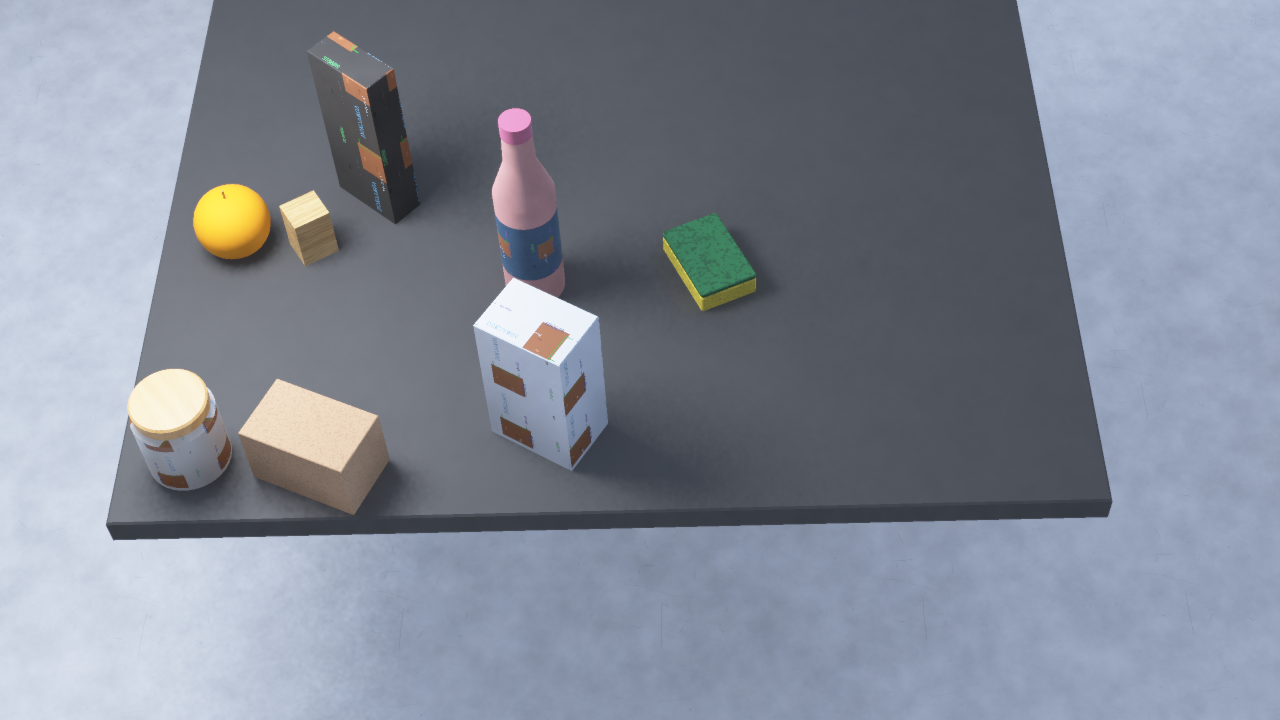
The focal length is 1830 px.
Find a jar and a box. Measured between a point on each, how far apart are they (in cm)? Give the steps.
Jar: at (179, 429), depth ≈ 163.0 cm
Box: at (315, 446), depth ≈ 164.1 cm
Gap in the image plane ≈ 12.1 cm
Depth gap = 164.1 − 163.0 = 1.1 cm
Total distance = √(gap in the image plane² + depth gap²) = √(12.1² + 1.1²) = 12.1 cm
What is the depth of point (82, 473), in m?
2.52
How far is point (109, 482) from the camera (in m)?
2.51
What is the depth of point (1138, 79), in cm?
291.3
